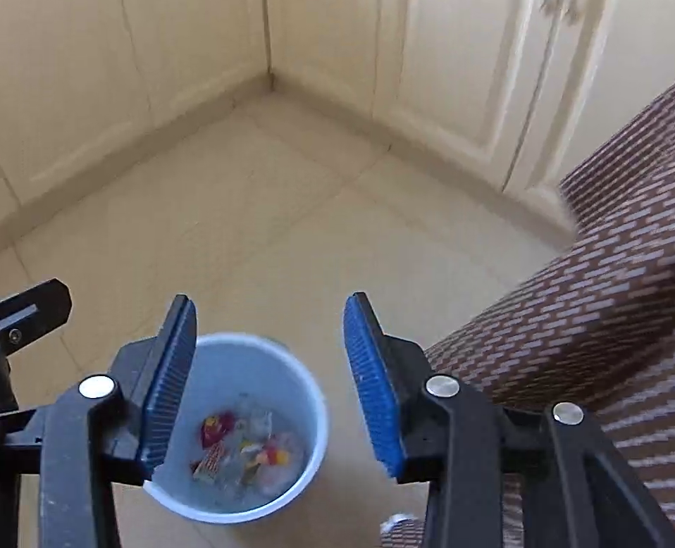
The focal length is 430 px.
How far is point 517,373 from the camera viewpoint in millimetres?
234

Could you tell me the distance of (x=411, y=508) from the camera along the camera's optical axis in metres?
0.660

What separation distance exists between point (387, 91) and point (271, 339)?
0.641 m

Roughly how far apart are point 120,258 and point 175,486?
53.8cm

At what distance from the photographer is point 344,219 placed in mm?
998

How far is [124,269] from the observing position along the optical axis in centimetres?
88.9

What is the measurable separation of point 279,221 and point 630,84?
2.617ft

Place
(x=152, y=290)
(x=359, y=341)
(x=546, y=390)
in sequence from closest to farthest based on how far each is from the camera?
(x=359, y=341)
(x=546, y=390)
(x=152, y=290)

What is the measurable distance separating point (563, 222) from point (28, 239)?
51.22 inches

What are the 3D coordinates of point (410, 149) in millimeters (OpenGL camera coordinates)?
(192, 311, -1071)

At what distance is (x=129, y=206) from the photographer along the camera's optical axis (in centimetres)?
99.3

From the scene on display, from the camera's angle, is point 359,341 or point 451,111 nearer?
point 359,341

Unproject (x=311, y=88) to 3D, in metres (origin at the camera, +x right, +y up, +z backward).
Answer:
(-0.065, 0.531, -1.167)

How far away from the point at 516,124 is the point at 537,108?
6.9cm

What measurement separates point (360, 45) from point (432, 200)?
16.38 inches

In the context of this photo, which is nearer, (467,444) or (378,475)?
(467,444)

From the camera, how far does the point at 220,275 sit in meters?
0.901

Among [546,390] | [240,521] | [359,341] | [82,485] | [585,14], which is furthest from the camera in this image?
[585,14]

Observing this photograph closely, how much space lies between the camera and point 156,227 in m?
0.963

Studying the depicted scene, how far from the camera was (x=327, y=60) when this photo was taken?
1046 mm

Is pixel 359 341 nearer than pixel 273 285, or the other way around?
pixel 359 341

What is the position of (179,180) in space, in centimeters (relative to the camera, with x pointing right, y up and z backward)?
(-40.7, 23.6, -105.0)

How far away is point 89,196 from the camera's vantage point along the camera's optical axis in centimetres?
100.2
